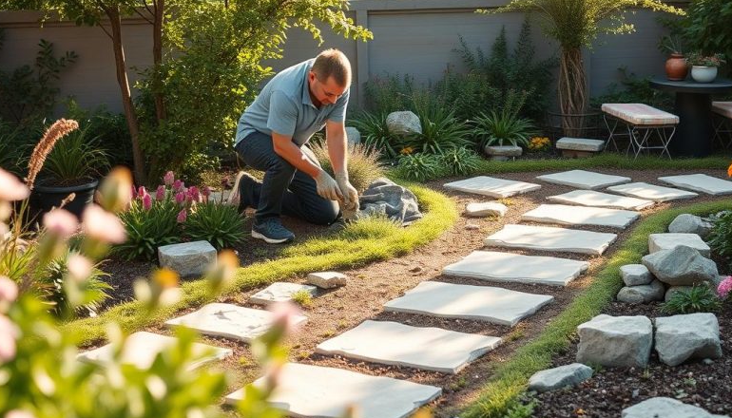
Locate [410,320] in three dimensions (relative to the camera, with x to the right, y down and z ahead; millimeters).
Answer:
(214, 542, 5292)

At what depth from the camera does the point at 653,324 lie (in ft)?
16.0

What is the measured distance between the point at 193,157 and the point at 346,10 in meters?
2.53

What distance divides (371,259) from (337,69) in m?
1.13

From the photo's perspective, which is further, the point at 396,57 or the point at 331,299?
the point at 396,57

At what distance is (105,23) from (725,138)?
18.3 feet

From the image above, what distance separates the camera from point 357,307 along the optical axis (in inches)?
219

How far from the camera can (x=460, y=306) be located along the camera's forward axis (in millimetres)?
5430

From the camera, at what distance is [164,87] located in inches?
313

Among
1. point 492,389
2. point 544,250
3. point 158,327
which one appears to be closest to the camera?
point 492,389

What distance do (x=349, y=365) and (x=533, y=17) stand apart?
628 centimetres

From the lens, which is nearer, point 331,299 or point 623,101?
point 331,299

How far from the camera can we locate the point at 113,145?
8.88 meters

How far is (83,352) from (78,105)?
515 centimetres

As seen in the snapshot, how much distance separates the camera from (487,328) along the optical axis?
5155mm

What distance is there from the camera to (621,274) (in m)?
5.67

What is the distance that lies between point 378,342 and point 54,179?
12.5ft

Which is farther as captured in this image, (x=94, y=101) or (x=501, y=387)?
(x=94, y=101)

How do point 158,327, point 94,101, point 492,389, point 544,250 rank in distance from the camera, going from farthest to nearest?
point 94,101 > point 544,250 > point 158,327 > point 492,389

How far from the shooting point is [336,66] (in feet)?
20.3

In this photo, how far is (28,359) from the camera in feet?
5.73

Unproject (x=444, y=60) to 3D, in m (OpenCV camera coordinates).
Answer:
(0.74, -1.40, 10.29)

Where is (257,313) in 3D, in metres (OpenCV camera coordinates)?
(-0.54, 0.52, 5.36)
